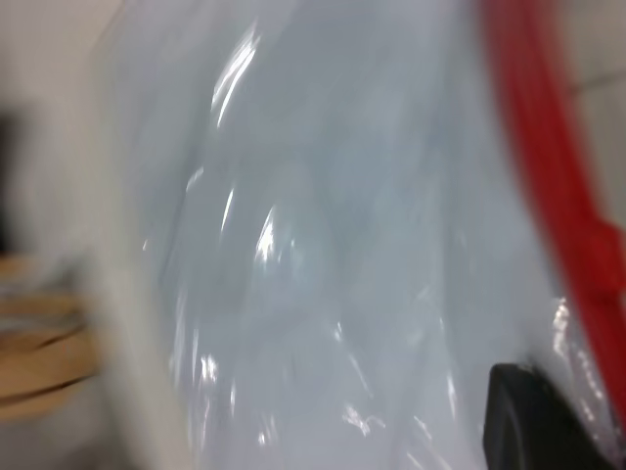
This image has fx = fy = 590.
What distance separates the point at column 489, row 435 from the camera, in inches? The point at column 489, row 435 sits about 4.8 in away.
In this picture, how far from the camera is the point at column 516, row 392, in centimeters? 10.8 cm.
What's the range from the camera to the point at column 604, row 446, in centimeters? About 11.0 cm.
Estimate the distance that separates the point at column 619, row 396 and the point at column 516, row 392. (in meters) roughly 0.018 m
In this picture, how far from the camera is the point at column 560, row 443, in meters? The point at column 560, row 443 sits about 0.094 m away.
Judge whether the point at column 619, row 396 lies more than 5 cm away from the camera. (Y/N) Y
